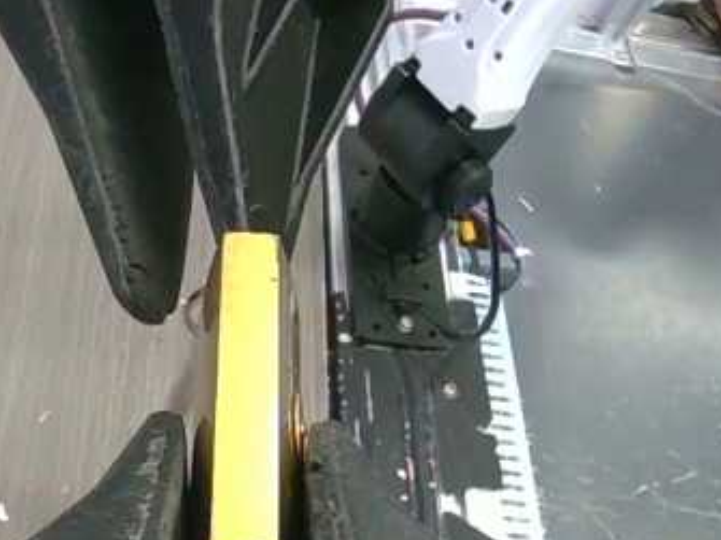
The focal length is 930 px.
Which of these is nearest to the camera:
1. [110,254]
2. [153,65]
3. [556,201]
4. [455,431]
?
[110,254]

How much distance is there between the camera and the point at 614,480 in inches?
24.91

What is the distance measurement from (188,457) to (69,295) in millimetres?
481

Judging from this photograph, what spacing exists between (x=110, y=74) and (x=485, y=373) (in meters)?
0.508

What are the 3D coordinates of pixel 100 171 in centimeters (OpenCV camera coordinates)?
(-4.6, -1.8, 16.3)

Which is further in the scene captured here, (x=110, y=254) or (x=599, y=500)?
(x=599, y=500)

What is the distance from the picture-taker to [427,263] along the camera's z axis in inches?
26.85

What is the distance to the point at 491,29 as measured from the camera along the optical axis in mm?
547

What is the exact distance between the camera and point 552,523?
597 millimetres

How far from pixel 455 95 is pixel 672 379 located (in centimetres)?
28.6

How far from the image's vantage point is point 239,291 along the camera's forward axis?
0.421 ft

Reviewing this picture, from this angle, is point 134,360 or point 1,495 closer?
point 1,495

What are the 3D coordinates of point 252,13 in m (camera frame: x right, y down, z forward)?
(-0.020, -0.047, 0.174)

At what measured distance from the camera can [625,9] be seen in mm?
925

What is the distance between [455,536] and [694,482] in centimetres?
18.7

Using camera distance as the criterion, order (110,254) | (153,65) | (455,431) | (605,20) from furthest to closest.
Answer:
(605,20)
(455,431)
(153,65)
(110,254)

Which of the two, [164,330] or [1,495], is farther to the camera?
[164,330]

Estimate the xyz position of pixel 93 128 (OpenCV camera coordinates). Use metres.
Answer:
(-0.048, -0.025, 0.164)

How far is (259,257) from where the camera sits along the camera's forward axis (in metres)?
0.133

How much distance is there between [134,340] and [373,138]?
0.199 meters

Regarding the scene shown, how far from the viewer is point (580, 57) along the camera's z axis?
35.89 inches

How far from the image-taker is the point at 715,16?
3.275ft

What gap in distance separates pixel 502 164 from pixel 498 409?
234 millimetres
